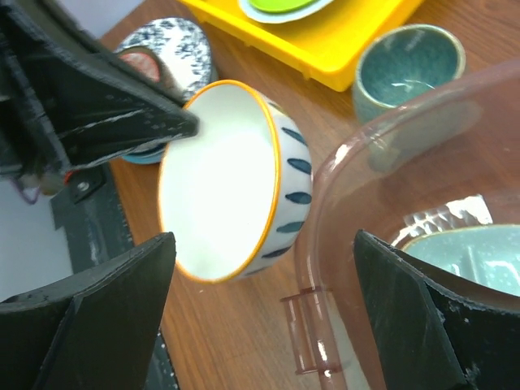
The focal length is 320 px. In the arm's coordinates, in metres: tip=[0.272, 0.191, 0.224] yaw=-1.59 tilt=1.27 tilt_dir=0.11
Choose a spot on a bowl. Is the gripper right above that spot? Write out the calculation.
Bowl: pixel (236, 182)
Going straight down, the gripper lands at: (263, 238)
Gap right in the image ≈ -0.031 m
Gap up in the image ≈ 0.046 m
Image right, in the arm's axes = (cos(yaw), sin(yaw)) = (cos(-1.59), sin(-1.59)) = (-0.019, -1.000)
Image up, in the arm's axes = (-sin(yaw), cos(yaw)) = (1.000, -0.019)
Move = gap right * image right + gap up * image up = -0.031 * (-0.019, -1.000) + 0.046 * (1.000, -0.019) = (0.047, 0.030) m
New position = tip + move = (0.272, 0.191) + (0.047, 0.030) = (0.319, 0.221) m
Length of the move = sqrt(0.047^2 + 0.030^2) = 0.056 m
Lined up (within 0.02 m)? 0.056 >= 0.02, so no
